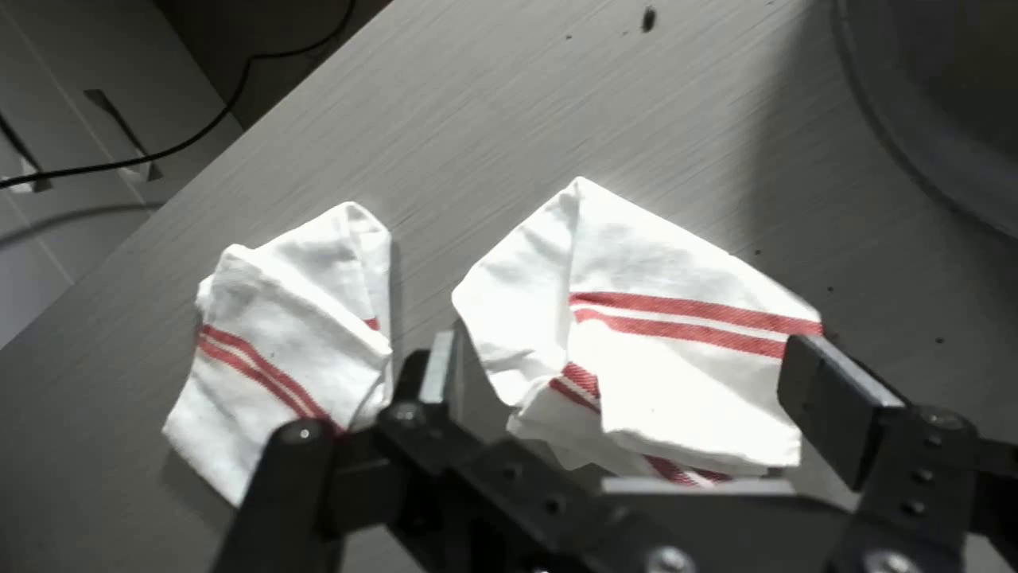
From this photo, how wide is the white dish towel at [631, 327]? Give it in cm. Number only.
21.9
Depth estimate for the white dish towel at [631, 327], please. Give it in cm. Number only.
34.9
